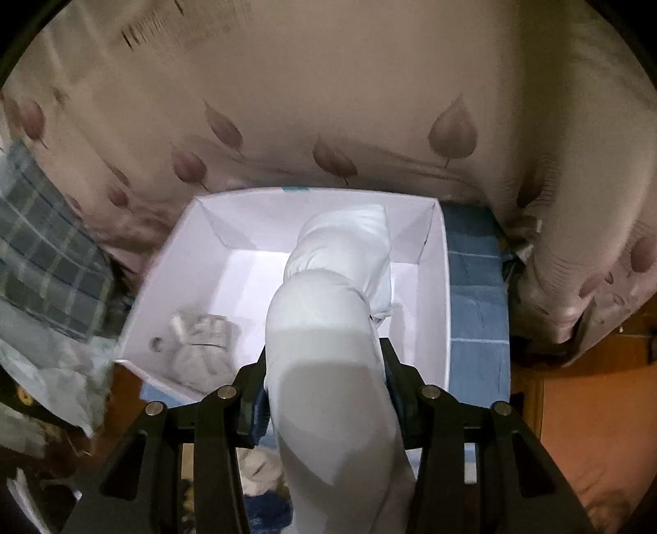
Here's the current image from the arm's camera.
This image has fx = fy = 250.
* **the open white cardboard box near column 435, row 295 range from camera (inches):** 8.7
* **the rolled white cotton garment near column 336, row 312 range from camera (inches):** 3.7
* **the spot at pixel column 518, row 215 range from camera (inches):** 12.1
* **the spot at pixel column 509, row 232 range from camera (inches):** 13.4
